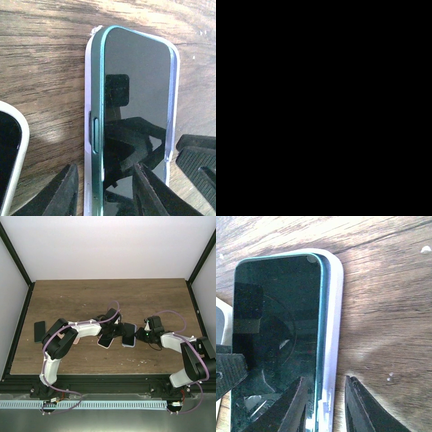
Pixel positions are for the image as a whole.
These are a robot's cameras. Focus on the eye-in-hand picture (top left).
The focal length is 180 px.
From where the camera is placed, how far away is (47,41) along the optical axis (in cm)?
8.4

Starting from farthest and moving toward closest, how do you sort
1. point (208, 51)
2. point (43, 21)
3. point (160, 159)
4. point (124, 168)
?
point (208, 51)
point (160, 159)
point (124, 168)
point (43, 21)

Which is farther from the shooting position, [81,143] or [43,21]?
[81,143]

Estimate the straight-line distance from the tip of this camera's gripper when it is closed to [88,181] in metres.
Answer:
0.01

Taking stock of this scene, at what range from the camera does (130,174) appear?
0.349 ft

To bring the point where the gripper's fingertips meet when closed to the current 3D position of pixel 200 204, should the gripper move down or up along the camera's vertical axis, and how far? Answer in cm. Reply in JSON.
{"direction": "down", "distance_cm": 8.9}

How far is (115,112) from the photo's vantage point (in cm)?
9.3

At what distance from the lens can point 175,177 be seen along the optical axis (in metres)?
0.18

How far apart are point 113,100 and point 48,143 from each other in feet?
0.13

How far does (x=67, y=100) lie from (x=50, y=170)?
3.9cm

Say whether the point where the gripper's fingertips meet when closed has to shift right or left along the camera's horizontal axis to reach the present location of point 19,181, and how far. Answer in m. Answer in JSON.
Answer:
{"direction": "left", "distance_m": 0.042}

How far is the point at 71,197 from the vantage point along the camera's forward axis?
0.08m

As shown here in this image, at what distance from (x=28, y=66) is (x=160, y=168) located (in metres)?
0.11

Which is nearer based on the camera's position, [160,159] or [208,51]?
[160,159]

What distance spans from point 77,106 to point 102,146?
26 millimetres

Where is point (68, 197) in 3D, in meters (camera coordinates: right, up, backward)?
(-0.017, -0.037, -0.072)

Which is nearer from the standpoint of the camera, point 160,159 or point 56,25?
point 56,25

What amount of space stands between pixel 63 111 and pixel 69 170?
0.03 meters

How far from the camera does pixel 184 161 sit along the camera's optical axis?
12.3cm

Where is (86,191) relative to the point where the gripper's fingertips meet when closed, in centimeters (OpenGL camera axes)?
(-1.1, -1.5, -1.0)

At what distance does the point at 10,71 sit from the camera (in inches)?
2.98

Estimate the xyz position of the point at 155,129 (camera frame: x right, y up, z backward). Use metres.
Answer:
(0.032, -0.015, -0.118)

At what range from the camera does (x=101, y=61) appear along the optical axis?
8.3 centimetres

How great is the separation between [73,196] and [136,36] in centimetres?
8.7

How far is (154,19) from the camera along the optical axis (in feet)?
0.41

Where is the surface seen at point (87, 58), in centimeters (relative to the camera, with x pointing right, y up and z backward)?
(-1.0, 2.5, -9.1)

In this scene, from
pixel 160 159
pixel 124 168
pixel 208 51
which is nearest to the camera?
pixel 124 168
